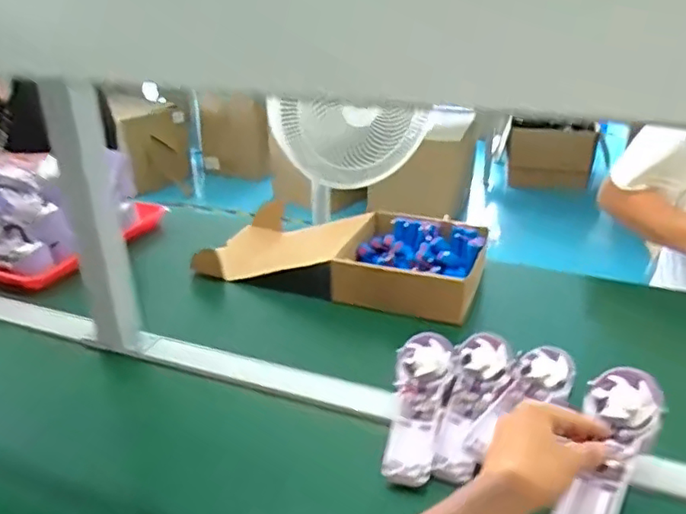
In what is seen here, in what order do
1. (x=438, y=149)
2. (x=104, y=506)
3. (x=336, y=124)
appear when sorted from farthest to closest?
(x=438, y=149) → (x=336, y=124) → (x=104, y=506)

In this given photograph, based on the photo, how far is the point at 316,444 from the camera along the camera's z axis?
2.880ft

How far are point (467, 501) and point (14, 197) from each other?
0.930 meters

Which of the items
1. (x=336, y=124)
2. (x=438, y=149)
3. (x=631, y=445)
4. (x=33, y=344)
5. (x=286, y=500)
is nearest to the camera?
(x=631, y=445)

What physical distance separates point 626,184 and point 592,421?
21.53 inches

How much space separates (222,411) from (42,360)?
349mm

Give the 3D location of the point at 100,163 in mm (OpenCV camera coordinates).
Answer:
(-292, -114, 713)

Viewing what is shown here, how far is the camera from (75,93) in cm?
64.2

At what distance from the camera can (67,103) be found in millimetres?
640

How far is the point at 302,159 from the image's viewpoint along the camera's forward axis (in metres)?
1.169

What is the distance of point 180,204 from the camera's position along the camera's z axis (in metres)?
2.784

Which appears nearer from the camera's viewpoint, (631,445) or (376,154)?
(631,445)

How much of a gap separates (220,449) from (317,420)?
5.77 inches

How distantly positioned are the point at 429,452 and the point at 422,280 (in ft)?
0.964

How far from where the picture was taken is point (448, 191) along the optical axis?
9.388ft

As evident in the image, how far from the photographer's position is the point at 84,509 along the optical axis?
69.7 centimetres

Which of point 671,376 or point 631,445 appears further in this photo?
point 671,376

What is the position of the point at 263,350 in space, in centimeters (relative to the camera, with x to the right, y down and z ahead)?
(-13.0, 15.2, 96.0)

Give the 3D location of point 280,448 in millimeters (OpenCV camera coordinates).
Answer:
(-91, 278, 856)

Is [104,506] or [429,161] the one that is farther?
[429,161]

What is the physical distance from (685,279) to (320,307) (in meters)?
0.629

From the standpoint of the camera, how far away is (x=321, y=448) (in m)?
0.881

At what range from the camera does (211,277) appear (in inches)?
36.22
